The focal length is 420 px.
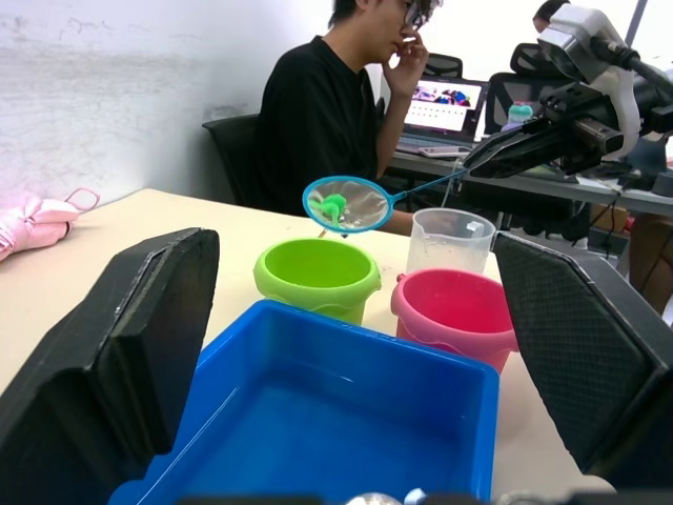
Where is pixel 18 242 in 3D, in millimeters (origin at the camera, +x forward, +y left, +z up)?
(507, 397, 10)

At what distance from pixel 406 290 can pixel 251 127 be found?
0.746 m

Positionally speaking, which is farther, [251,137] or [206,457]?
[251,137]

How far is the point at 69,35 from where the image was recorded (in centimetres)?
62.1

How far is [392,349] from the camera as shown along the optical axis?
0.304 m

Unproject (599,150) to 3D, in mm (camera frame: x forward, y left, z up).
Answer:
(273, -180, 67)

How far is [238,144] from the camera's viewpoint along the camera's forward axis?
36.06 inches

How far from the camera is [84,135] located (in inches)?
26.50

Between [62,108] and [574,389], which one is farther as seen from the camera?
[62,108]

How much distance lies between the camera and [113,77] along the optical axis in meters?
0.704

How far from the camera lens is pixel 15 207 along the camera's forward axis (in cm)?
53.6

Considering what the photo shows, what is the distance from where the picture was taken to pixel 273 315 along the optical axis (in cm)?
32.6

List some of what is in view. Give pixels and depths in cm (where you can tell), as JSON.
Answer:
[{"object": "person", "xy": [327, 117], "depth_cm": 86.5}, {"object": "clear cup", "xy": [449, 241]}]

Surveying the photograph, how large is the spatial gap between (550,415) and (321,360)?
0.263m

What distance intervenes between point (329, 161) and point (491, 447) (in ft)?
2.365

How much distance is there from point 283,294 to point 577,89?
0.274 meters

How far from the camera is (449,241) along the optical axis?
39.2 centimetres

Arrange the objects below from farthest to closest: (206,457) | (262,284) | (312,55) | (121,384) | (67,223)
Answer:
(312,55)
(67,223)
(262,284)
(206,457)
(121,384)
